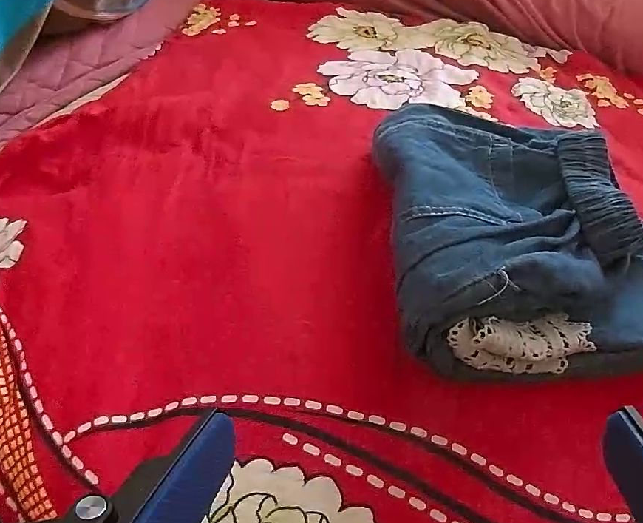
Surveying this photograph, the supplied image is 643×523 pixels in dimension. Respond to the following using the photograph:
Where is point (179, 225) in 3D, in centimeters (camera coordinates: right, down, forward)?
(-8.8, -2.3, 27.0)

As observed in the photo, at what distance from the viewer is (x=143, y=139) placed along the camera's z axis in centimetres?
34.8

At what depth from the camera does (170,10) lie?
56.8 cm

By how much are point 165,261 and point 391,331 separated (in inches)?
5.14

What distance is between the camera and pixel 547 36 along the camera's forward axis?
0.55 m

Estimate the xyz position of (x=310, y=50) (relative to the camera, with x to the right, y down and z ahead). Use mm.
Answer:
(-21, -242, 489)

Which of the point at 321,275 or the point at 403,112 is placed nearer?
the point at 321,275

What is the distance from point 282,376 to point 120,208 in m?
0.17

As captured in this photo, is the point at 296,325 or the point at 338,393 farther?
the point at 296,325

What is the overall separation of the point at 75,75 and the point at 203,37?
17.2 cm

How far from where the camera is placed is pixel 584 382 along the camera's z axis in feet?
0.61

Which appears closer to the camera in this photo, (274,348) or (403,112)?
(274,348)

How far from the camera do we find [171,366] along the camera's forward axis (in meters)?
0.20

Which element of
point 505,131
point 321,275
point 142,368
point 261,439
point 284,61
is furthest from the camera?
point 284,61

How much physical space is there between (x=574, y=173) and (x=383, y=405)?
16.9cm

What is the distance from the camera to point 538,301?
0.570 feet

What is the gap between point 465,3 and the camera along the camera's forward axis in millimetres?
577

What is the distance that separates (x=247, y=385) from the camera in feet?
0.62

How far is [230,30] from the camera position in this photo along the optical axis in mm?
551

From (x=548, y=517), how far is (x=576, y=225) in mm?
141

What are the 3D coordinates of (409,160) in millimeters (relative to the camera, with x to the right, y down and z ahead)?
(45, -53, 233)

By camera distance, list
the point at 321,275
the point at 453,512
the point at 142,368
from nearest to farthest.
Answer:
the point at 453,512, the point at 142,368, the point at 321,275

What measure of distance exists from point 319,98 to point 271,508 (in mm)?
340
